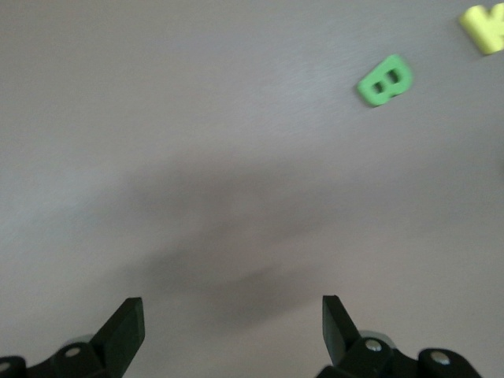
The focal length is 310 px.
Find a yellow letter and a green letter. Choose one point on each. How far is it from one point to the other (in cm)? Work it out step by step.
Yellow letter: pixel (482, 24), depth ≈ 19.6 cm
Green letter: pixel (390, 79), depth ≈ 20.4 cm
Gap in the image plane ≈ 6.4 cm
Depth gap = 20.4 − 19.6 = 0.8 cm
Distance = √(gap in the image plane² + depth gap²) = √(6.4² + 0.8²) = 6.4 cm
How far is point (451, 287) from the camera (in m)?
0.232
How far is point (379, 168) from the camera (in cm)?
21.8
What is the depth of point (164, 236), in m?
0.232
